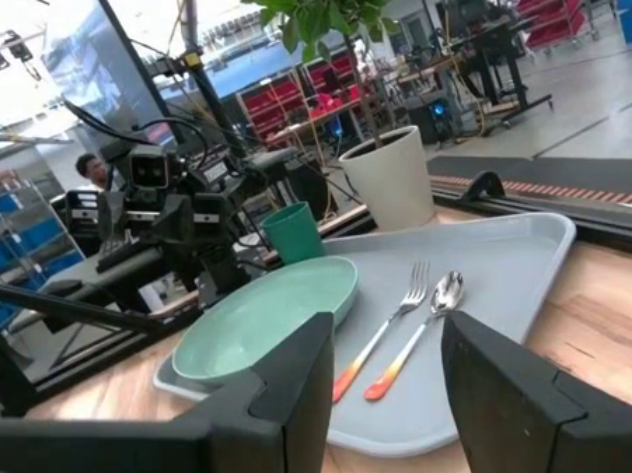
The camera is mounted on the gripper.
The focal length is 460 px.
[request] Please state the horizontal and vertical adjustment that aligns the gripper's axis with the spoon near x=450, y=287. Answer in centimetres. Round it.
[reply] Shift 10 cm right and 15 cm down.
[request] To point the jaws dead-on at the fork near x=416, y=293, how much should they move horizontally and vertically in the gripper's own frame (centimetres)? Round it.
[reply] You'd move 7 cm right and 17 cm down.
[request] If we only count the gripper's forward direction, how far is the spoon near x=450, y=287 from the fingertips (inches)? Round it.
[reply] The spoon near x=450, y=287 is 14 in ahead.
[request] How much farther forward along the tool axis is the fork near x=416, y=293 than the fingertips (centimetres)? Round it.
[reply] 37 cm or so.
